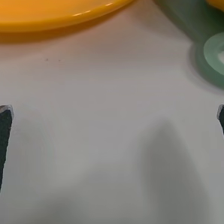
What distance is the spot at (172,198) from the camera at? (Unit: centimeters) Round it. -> I'd estimate 12 centimeters.
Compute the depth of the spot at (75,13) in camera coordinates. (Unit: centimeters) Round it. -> 16 centimeters, roughly.
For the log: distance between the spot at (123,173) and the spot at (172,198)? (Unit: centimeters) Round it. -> I get 2 centimeters.
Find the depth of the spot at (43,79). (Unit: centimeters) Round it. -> It's roughly 16 centimeters from the lens.
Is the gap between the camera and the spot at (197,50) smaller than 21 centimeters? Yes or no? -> Yes
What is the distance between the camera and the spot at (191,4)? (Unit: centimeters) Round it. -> The spot at (191,4) sits about 19 centimeters away.
